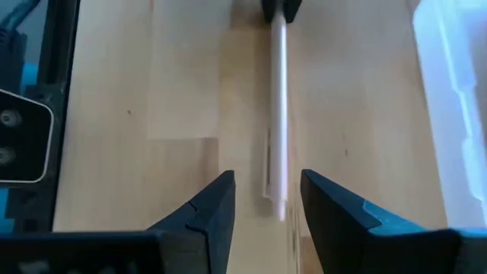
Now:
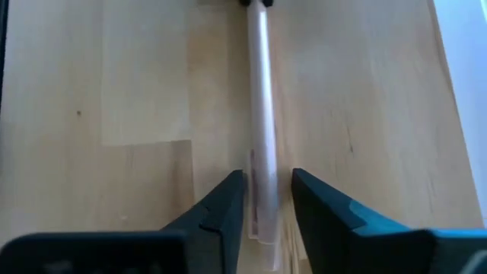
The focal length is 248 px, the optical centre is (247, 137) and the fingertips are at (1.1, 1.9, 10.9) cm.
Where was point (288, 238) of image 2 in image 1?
[293, 218]
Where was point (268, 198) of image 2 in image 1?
[279, 179]
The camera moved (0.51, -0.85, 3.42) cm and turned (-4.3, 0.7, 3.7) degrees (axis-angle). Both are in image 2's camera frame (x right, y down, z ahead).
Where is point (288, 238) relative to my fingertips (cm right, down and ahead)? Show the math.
In image 1: (293, 218)
Lens distortion: small
Corrected for the turn = (293, 218) rotated by (4.3, -0.7, -3.7) degrees = (293, 195)
Shift in y = 195 - 238 = -43 px
Pixels from centre = 195 - 137 = 58 px
Depth = (focal length * move down - pixels from centre * move ahead) / shift = (248 * (-0.85) - 58 * 3.42) / (-43) = (-210.8 - 198.36) / (-43) = -409.16 / (-43) = 9.5 cm
Right of the camera = (x - centre x) * depth / focal length = (288 - 247) * 9.5 / 248 = 1.6 cm
Down from the camera = (y - centre y) * depth / focal length = (238 - 137) * 9.5 / 248 = 3.9 cm
From the fingertips = (right, down, depth) - fingertips = (1.6, 3.9, 9.5) - (1.1, 1.9, 10.9) = (0.5, 2.0, -1.4) cm
Between the fingers? maybe
